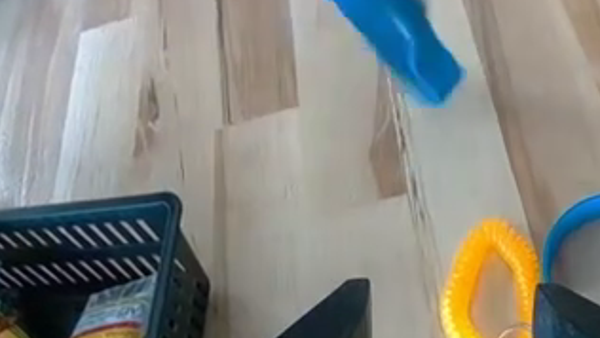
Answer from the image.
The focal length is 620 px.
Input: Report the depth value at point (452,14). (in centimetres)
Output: About 29.7cm
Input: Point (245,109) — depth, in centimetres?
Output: About 31.3cm
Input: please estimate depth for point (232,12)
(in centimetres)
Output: About 35.6cm
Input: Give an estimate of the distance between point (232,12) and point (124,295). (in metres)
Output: About 0.175m
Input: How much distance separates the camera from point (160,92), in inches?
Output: About 13.5in
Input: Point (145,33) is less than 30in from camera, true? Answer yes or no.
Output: Yes
